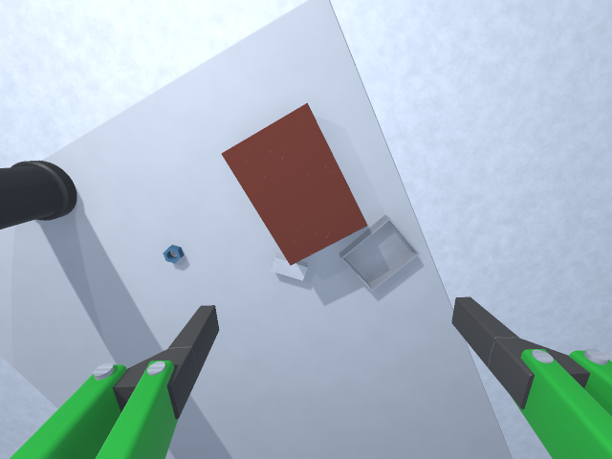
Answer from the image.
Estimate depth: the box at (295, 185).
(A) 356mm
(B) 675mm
(A)
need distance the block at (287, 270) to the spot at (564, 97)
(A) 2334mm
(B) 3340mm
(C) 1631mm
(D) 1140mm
(C)
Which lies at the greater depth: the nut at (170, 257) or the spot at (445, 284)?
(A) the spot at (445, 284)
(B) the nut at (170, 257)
(A)
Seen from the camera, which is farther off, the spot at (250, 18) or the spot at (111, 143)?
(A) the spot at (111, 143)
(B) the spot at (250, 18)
(B)
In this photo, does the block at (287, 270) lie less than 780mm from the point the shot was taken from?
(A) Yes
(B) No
(A)
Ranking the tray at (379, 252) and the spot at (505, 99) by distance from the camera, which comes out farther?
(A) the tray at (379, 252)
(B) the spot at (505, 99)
(B)
